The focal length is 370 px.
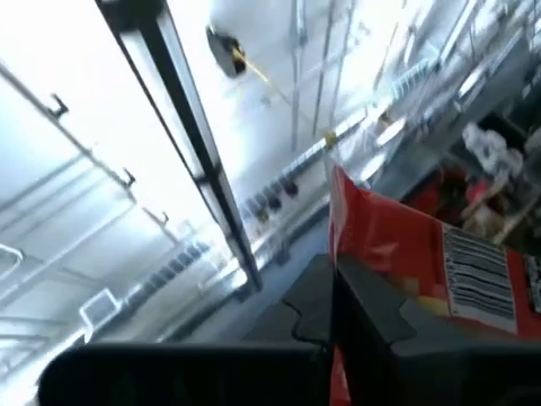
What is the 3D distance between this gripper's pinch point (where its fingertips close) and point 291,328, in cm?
4.8

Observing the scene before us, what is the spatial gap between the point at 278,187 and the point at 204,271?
1499 mm

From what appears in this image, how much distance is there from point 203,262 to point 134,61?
143.36 inches

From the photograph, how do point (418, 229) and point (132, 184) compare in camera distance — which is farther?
point (132, 184)

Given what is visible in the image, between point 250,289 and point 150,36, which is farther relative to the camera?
point 250,289

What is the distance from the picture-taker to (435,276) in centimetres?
11.6

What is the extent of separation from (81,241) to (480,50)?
555.5 cm

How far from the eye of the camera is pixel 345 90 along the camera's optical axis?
464.2cm

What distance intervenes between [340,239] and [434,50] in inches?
226.07

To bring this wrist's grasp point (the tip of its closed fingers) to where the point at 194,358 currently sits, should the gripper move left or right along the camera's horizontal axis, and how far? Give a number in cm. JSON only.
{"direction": "left", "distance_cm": 2.4}

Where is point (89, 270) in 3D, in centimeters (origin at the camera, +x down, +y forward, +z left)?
(68.7, 382.4, 184.3)

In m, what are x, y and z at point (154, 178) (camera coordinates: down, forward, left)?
(-0.223, 3.451, 1.065)

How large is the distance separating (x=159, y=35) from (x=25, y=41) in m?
1.06

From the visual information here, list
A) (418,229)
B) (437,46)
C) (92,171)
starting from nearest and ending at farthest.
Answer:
(418,229)
(92,171)
(437,46)

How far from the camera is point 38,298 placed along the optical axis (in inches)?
140.84

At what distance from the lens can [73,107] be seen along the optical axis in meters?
2.38

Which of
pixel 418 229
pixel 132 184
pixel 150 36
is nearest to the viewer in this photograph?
pixel 418 229

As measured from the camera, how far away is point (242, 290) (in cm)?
546.2

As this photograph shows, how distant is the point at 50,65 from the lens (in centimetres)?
209.0

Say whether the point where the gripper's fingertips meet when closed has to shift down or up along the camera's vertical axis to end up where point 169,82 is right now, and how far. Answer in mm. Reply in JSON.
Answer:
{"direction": "up", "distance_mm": 507}

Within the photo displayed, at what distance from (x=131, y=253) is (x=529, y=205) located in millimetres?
4106

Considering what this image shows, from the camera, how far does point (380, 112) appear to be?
512.4 cm

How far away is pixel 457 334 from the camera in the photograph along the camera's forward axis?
0.192 feet

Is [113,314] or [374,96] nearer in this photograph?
[113,314]

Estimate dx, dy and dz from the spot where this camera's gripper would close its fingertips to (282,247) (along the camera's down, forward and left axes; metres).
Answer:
(0.656, 5.415, -0.170)

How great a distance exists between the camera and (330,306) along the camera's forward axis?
0.232 ft

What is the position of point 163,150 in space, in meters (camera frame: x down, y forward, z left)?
(-0.455, 3.238, 0.921)
